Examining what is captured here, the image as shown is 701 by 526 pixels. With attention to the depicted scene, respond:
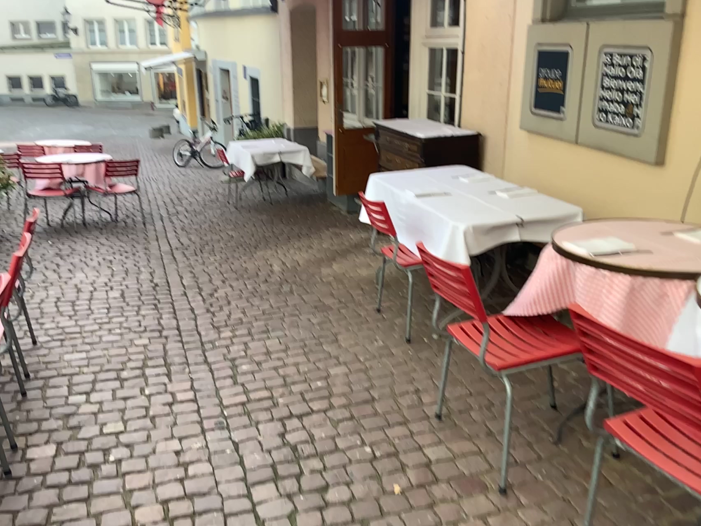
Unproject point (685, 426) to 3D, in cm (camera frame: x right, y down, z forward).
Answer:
(79, 38, 158)

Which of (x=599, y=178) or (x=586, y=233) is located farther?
(x=599, y=178)

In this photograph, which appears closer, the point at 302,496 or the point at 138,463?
the point at 302,496

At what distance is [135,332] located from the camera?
3.82 meters

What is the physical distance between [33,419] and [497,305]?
2588 mm

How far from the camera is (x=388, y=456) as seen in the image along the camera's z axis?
2442 mm

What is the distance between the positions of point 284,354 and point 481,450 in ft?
4.33

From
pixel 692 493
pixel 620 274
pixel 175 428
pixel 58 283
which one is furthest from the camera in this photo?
pixel 58 283

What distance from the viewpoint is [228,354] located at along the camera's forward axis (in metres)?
3.48

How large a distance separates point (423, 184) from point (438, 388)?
1.61 m

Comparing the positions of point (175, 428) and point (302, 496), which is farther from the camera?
point (175, 428)

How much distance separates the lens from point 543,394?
9.45ft

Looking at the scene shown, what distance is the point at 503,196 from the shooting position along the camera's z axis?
12.6ft

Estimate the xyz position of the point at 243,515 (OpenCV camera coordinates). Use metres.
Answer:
(-0.34, 0.81, 2.13)

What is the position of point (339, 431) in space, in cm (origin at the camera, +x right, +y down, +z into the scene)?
(-4, 67, 264)

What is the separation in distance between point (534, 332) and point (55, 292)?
137 inches

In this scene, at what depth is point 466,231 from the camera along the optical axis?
10.8ft

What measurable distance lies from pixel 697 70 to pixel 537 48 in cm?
135

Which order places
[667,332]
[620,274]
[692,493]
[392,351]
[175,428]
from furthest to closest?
[392,351] > [175,428] > [620,274] > [667,332] > [692,493]

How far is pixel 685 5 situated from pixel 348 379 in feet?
7.86

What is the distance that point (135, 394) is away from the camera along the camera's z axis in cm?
299

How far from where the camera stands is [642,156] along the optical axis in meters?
3.51

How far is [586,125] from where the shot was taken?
395cm
